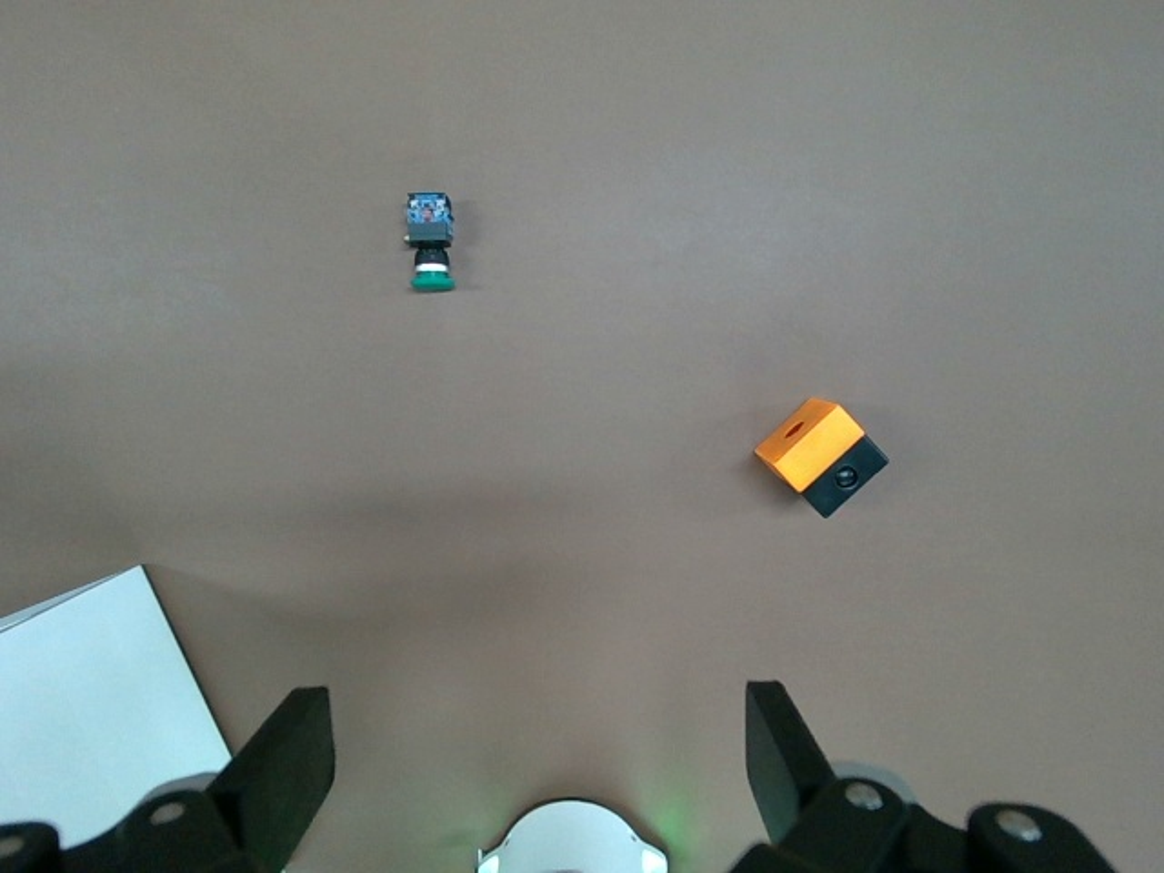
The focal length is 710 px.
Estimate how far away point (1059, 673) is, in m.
0.680
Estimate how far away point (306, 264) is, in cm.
62.8
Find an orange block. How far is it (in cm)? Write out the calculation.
Location: (819, 431)
Edge pixels: (777, 471), (844, 410)
Size in the image = sqrt((844 - 777)^2 + (471 - 410)^2) = 91 px
Real size ≈ 7.3 cm
Distance from the camera = focal length * real size / size in the image = 710 * 7.3 / 91 = 57.0 cm
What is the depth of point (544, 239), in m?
0.624
